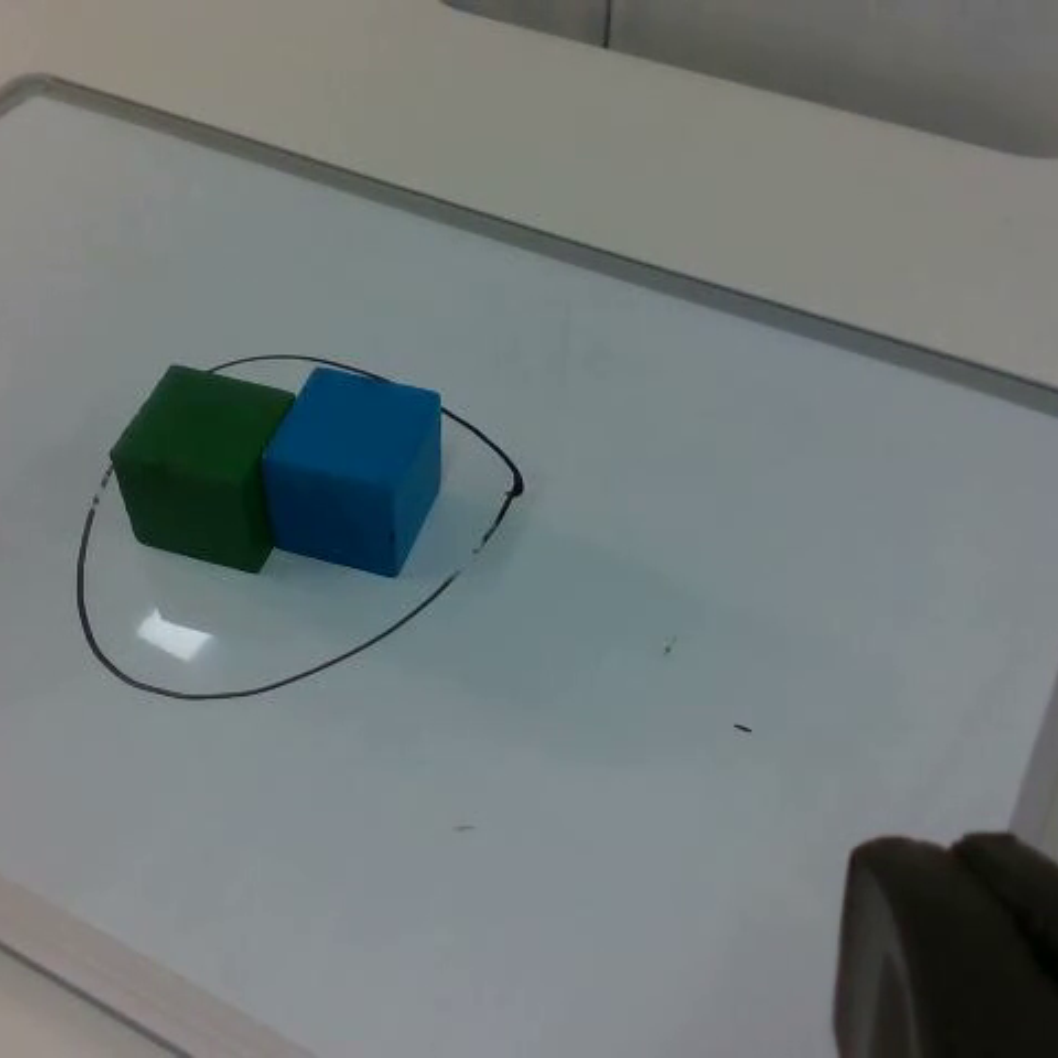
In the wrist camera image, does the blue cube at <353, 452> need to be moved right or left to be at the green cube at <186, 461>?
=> left
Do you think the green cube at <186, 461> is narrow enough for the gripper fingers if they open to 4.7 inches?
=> yes
